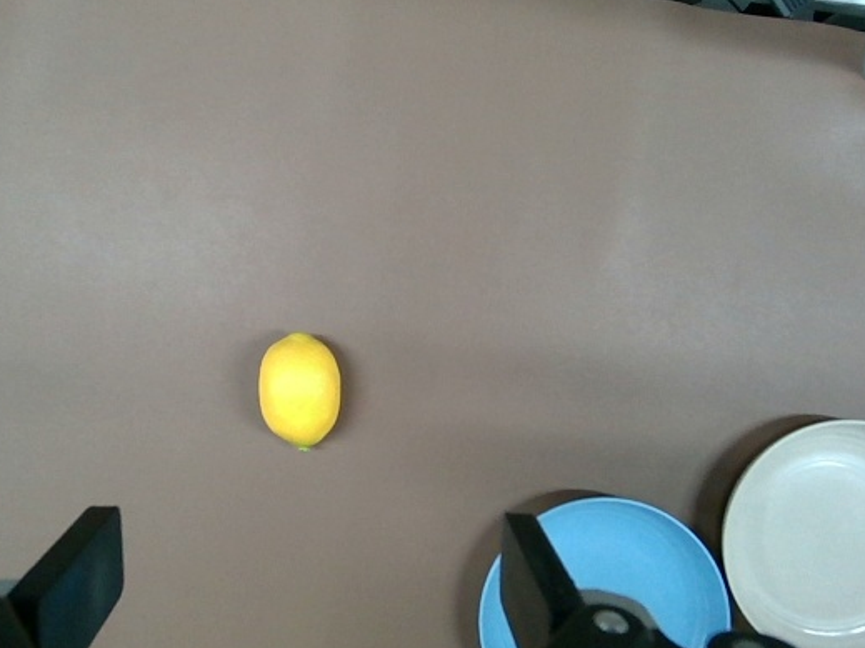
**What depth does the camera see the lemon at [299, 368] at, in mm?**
484 millimetres.

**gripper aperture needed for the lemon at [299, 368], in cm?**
6.1 centimetres.

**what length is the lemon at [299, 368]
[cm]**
8.8 centimetres.

